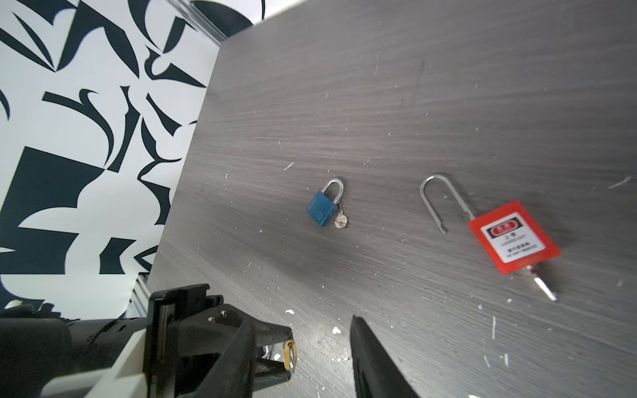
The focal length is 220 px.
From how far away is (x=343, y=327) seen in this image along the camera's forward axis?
26.6cm

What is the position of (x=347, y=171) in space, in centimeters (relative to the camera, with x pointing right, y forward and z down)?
(6.1, 31.1, -3.9)

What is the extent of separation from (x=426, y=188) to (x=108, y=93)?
2.462 feet

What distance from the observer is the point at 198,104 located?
727 millimetres

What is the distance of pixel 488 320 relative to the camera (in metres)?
0.192

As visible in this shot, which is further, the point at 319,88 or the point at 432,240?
the point at 319,88

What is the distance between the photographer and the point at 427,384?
20.6cm

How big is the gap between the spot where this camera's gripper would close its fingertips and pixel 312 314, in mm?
220

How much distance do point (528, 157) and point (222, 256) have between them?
1.516 ft

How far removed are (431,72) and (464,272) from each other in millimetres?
219

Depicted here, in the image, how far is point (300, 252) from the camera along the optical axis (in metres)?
0.330

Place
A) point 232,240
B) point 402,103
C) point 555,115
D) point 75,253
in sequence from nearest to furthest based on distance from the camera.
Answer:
point 555,115 → point 402,103 → point 232,240 → point 75,253

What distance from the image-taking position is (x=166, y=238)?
2.043 feet

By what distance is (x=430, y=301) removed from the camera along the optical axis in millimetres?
220

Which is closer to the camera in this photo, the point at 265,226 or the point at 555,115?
the point at 555,115

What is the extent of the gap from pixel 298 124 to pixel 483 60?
0.257 m

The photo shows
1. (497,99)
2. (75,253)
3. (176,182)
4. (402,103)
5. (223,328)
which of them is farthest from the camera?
(176,182)

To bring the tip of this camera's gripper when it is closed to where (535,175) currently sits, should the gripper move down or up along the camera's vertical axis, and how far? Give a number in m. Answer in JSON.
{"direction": "up", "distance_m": 0.071}

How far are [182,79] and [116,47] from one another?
159mm

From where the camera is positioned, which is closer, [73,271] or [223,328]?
[223,328]

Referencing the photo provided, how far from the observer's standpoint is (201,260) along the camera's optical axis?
486mm

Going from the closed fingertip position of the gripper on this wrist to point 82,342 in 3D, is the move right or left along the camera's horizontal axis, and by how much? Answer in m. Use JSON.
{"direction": "left", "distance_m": 0.179}

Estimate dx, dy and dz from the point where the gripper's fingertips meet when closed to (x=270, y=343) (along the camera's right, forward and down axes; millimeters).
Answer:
(-25, 74, 50)

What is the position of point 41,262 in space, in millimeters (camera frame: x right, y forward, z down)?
(-625, 529, 136)

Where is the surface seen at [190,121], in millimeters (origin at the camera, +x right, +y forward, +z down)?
(-367, 719, -241)

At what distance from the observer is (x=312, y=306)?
0.976ft

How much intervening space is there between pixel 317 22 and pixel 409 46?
0.219 m
